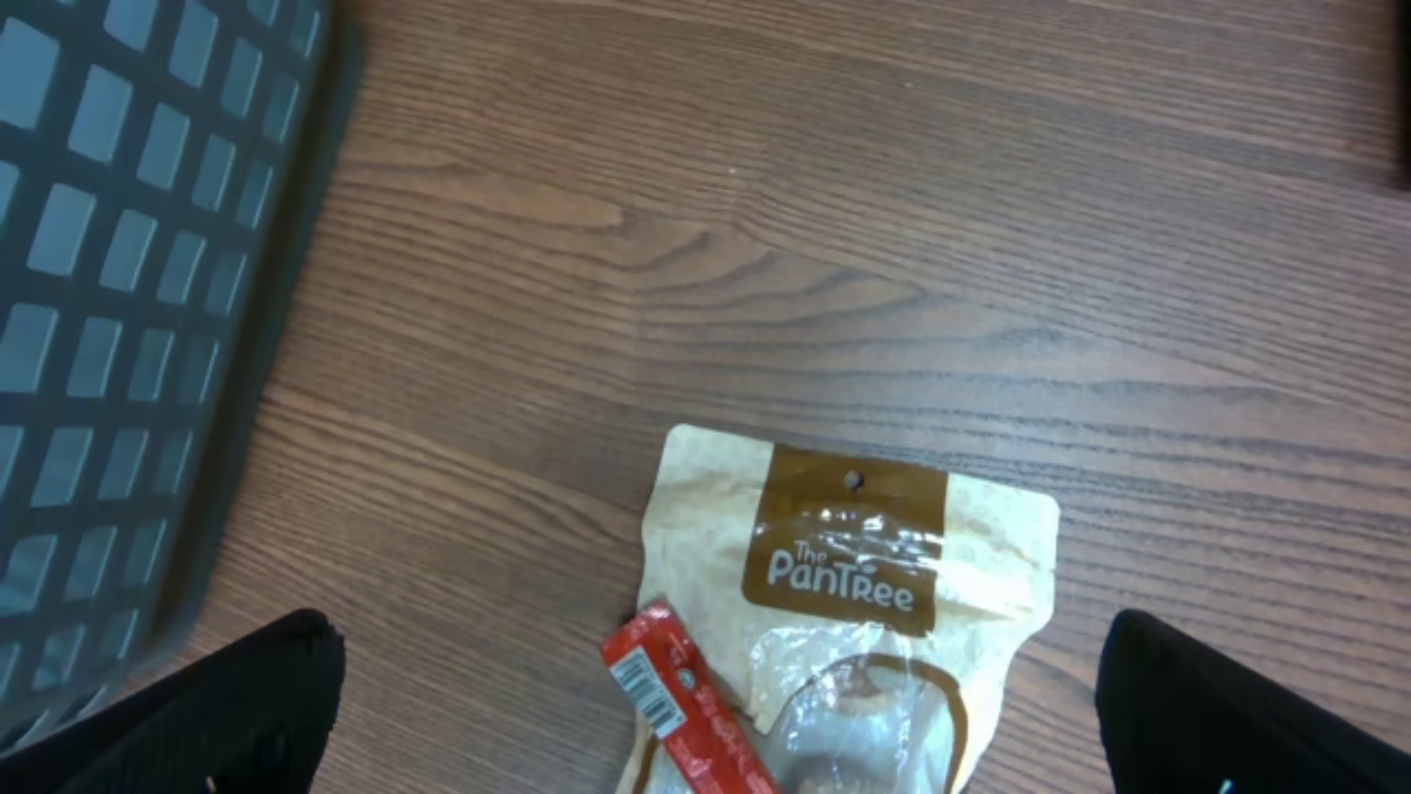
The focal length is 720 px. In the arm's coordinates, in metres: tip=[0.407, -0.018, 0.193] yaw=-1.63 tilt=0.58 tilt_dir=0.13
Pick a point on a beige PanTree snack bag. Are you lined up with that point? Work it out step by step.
Beige PanTree snack bag: pixel (849, 572)
Where the gripper would land: (765, 540)
Gap right in the image ≈ 0.033 m
Gap up in the image ≈ -0.011 m
Image right, in the arm's axes = (cos(yaw), sin(yaw)) = (cos(-1.63), sin(-1.63)) = (-0.059, -0.998)
Image up, in the arm's axes = (-sin(yaw), cos(yaw)) = (0.998, -0.059)
Move = gap right × image right + gap up × image up = 0.033 × (-0.059, -0.998) + (-0.011) × (0.998, -0.059) = (-0.013, -0.032) m
New position = tip + move = (0.407, -0.018) + (-0.013, -0.032) = (0.394, -0.050) m
Length of the move = √((-0.013)² + (-0.032)²) = 0.035 m
Lined up (within 0.02 m)? 0.035 ≥ 0.02, so no
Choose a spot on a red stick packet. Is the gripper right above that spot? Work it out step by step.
Red stick packet: pixel (653, 660)
Where the gripper would land: (765, 540)
Gap right in the image ≈ -0.043 m
Gap up in the image ≈ -0.047 m
Image right, in the arm's axes = (cos(yaw), sin(yaw)) = (cos(-1.63), sin(-1.63)) = (-0.059, -0.998)
Image up, in the arm's axes = (-sin(yaw), cos(yaw)) = (0.998, -0.059)
Move = gap right × image right + gap up × image up = -0.043 × (-0.059, -0.998) + (-0.047) × (0.998, -0.059) = (-0.044, 0.046) m
New position = tip + move = (0.407, -0.018) + (-0.044, 0.046) = (0.363, 0.028) m
Length of the move = √((-0.044)² + 0.046²) = 0.064 m
Lined up (within 0.02 m)? 0.064 ≥ 0.02, so no
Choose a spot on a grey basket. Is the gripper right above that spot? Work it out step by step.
Grey basket: pixel (173, 98)
Where the gripper would land: (765, 540)
Gap right in the image ≈ -0.191 m
Gap up in the image ≈ 0.147 m
Image right, in the arm's axes = (cos(yaw), sin(yaw)) = (cos(-1.63), sin(-1.63)) = (-0.059, -0.998)
Image up, in the arm's axes = (-sin(yaw), cos(yaw)) = (0.998, -0.059)
Move = gap right × image right + gap up × image up = -0.191 × (-0.059, -0.998) + 0.147 × (0.998, -0.059) = (0.158, 0.182) m
New position = tip + move = (0.407, -0.018) + (0.158, 0.182) = (0.565, 0.164) m
Length of the move = √(0.158² + 0.182²) = 0.241 m
Lined up (within 0.02 m)? 0.241 ≥ 0.02, so no
